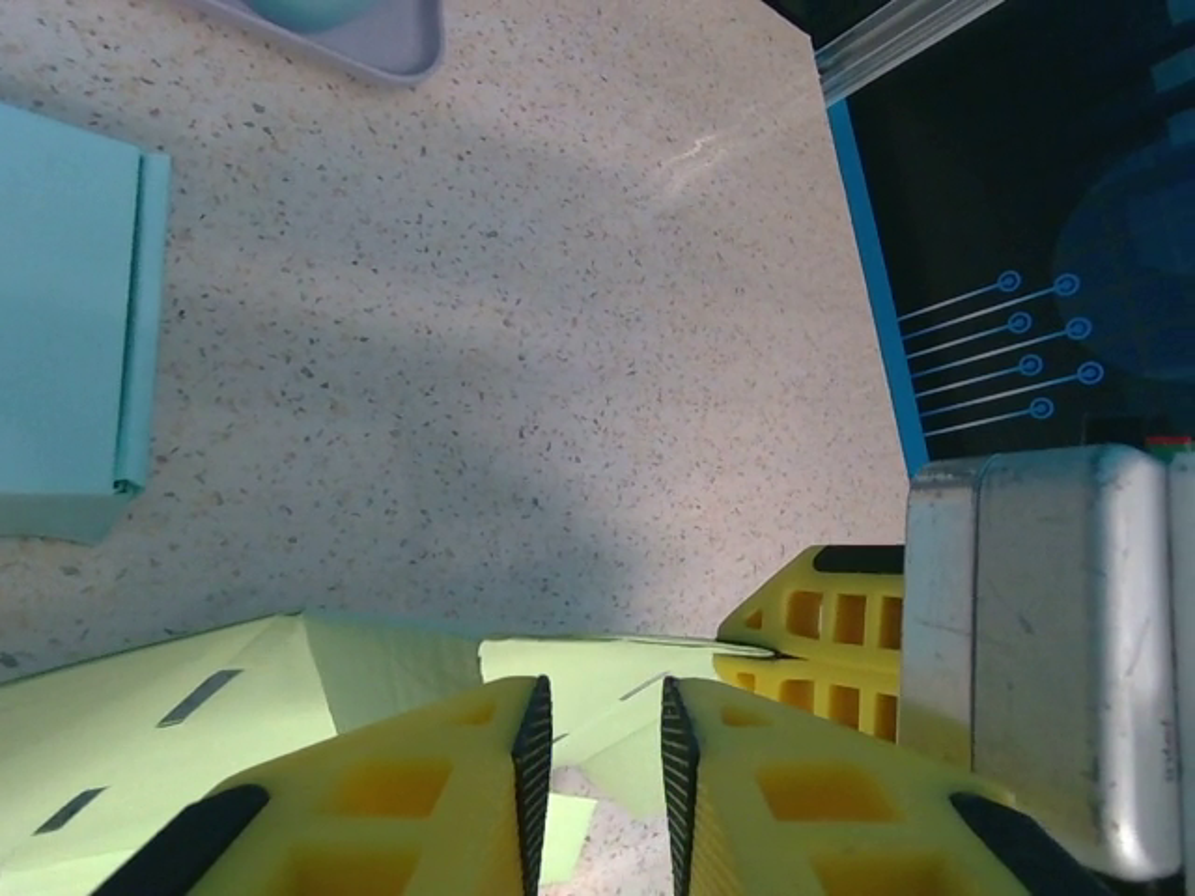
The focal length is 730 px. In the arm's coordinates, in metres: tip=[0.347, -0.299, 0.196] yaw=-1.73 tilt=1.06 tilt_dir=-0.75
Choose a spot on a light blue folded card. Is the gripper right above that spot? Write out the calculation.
Light blue folded card: pixel (66, 318)
Where the gripper would land: (192, 703)
Offset right in the image ≈ -0.056 m
Offset up in the image ≈ 0.092 m
Image right, in the arm's axes = (cos(yaw), sin(yaw)) = (cos(-1.73), sin(-1.73)) = (-0.159, -0.987)
Image up, in the arm's axes = (-sin(yaw), cos(yaw)) = (0.987, -0.159)
Move = offset right * image right + offset up * image up = -0.056 * (-0.159, -0.987) + 0.092 * (0.987, -0.159) = (0.100, 0.041) m
Goal = tip + move = (0.347, -0.299) + (0.100, 0.041) = (0.447, -0.258) m
Distance to move = sqrt(0.100^2 + 0.041^2) = 0.108 m
Lined up (within 0.02 m)? 0.108 >= 0.02, so no
